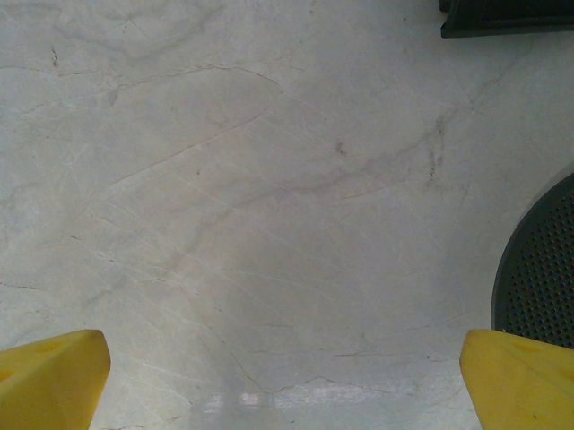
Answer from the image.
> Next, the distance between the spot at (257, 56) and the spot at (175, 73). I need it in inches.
Approximately 2.0 in
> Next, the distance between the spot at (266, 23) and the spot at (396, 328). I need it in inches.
Approximately 8.0 in
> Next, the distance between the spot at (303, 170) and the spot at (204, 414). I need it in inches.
Approximately 6.5 in
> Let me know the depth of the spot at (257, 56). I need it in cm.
Approximately 21.1 cm
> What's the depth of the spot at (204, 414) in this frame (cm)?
Approximately 21.9 cm
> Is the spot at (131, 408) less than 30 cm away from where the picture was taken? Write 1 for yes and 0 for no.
1
